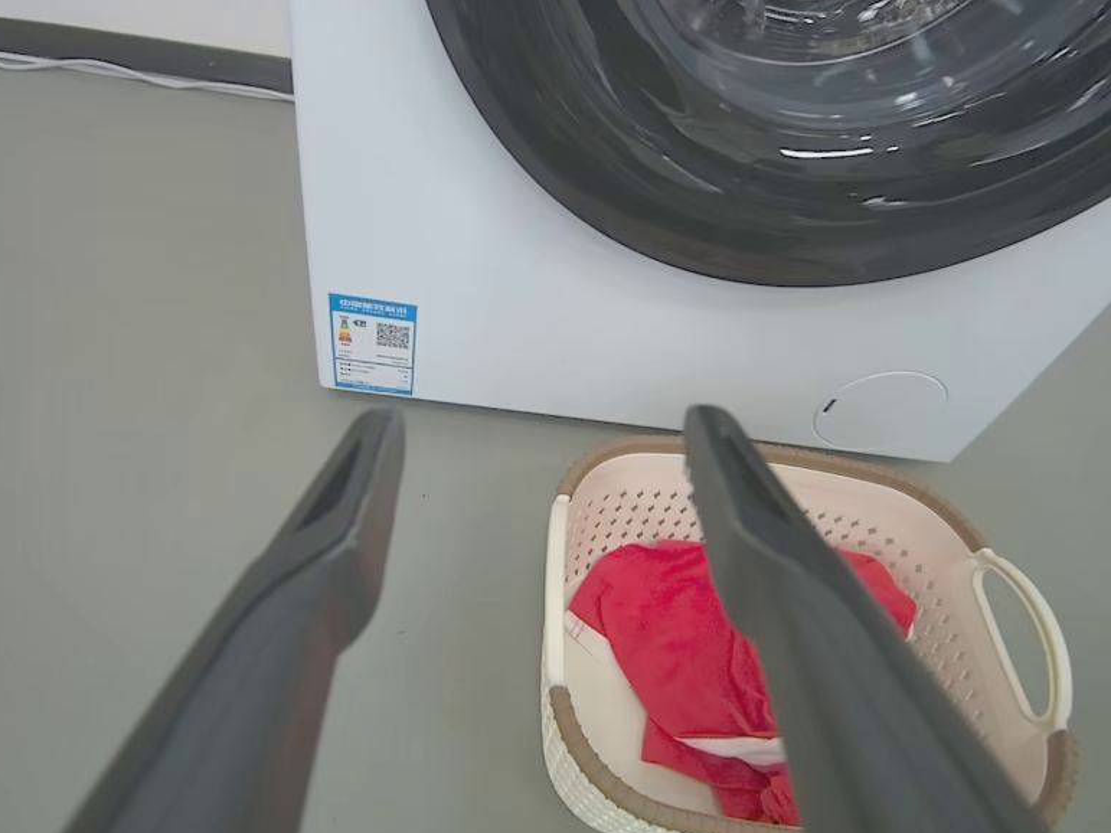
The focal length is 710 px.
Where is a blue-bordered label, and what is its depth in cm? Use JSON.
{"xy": [368, 324], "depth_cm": 66.3}
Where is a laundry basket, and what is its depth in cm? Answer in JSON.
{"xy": [624, 493], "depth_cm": 55.4}
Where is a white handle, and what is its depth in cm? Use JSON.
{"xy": [561, 505], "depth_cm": 46.9}
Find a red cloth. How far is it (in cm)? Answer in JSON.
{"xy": [644, 601], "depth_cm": 57.1}
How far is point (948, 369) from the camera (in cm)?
65.0
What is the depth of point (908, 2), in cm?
44.9
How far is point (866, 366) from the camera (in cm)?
65.1
